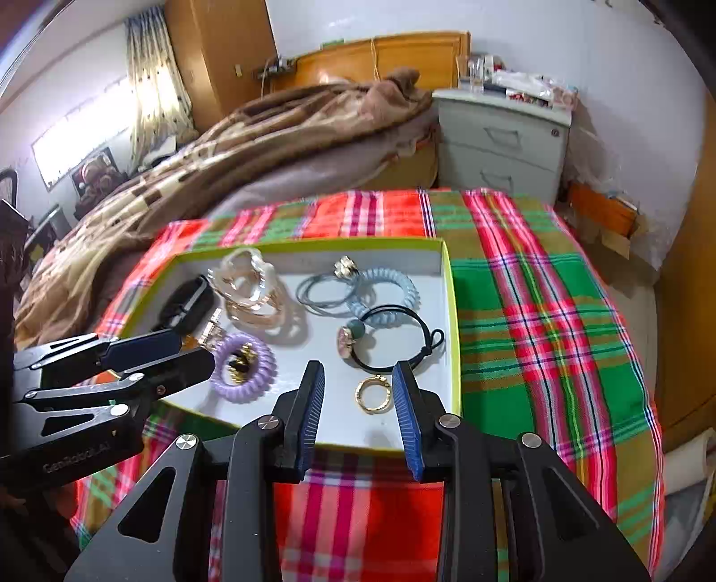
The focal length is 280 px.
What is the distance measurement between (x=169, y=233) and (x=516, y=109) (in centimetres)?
80.8

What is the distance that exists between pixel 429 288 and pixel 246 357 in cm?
14.4

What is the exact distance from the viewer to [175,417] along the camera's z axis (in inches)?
6.35

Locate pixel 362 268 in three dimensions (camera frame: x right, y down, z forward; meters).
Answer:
(0.005, -0.026, 0.224)

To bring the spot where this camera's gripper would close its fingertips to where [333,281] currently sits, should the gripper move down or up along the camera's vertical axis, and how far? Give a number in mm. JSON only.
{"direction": "up", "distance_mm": 52}

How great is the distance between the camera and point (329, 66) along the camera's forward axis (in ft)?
3.707

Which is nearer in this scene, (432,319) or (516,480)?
(516,480)

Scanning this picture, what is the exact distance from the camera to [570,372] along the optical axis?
0.141 meters

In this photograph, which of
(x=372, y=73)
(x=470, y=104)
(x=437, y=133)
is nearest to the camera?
(x=470, y=104)

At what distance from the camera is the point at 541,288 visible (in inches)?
7.48

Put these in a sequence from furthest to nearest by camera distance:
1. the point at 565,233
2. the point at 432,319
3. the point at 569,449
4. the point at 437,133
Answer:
1. the point at 437,133
2. the point at 565,233
3. the point at 432,319
4. the point at 569,449

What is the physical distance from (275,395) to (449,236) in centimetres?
20.3

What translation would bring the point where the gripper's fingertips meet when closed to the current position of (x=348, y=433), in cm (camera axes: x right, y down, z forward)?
(-0.5, 4.0, 1.6)

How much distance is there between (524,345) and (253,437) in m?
0.173

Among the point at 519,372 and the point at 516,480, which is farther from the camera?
the point at 519,372

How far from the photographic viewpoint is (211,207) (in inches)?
18.52

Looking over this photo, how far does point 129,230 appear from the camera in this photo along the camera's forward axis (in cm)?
47.7

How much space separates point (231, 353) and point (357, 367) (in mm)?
97

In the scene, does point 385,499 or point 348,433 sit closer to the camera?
point 385,499

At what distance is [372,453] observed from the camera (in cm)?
12.5

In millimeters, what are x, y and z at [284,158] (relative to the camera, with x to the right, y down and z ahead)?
(-148, -296, 507)

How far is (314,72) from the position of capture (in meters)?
1.215

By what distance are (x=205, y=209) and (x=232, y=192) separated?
0.065 meters

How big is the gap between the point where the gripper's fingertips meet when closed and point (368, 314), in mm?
63

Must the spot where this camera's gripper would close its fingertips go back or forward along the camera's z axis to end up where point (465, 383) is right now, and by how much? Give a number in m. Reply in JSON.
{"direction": "forward", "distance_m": 0.027}

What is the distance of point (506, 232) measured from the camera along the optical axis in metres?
0.239

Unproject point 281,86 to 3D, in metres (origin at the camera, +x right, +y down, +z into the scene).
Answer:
(-0.516, -1.483, 1.435)
